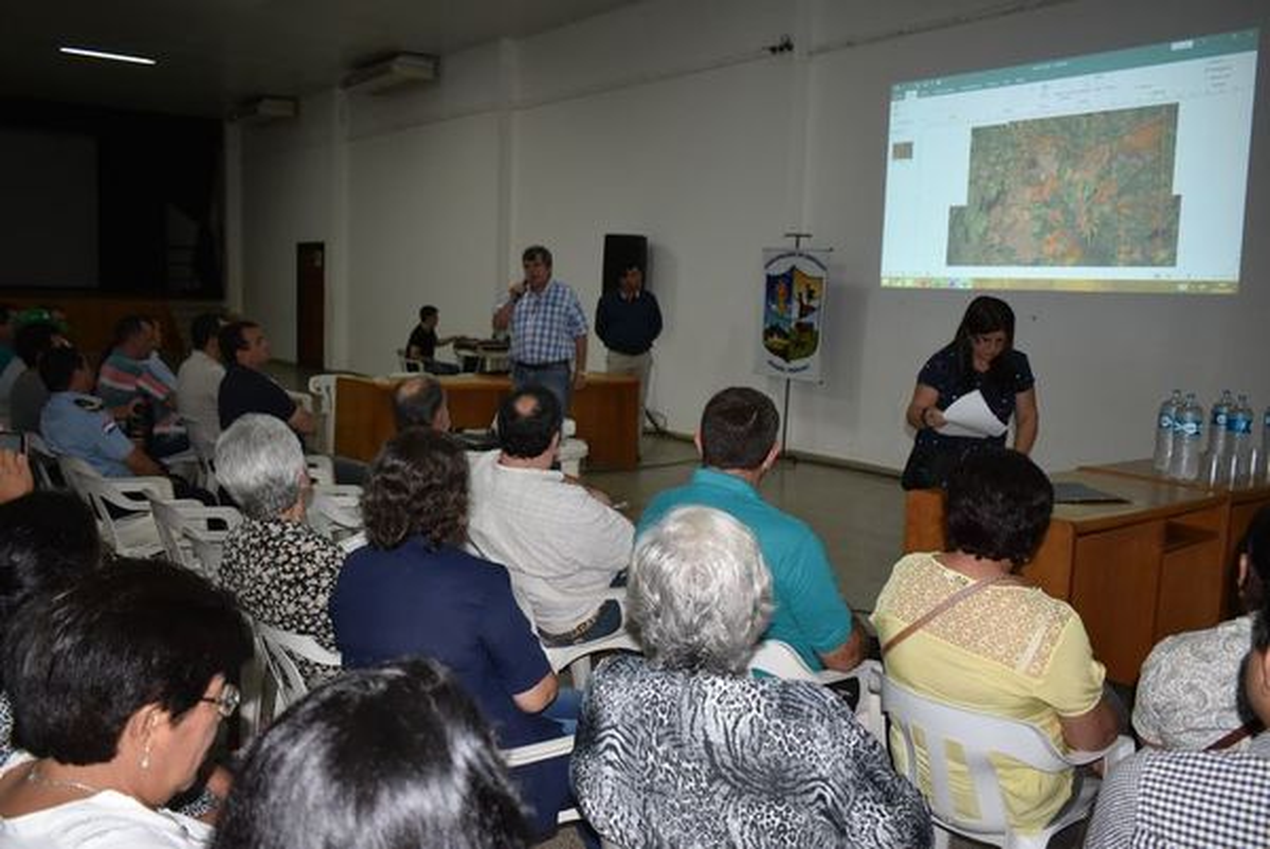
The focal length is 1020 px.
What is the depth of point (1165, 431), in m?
3.88
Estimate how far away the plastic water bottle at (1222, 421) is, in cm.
376.0
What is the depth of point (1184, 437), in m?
3.81
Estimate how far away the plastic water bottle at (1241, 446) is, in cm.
381.1
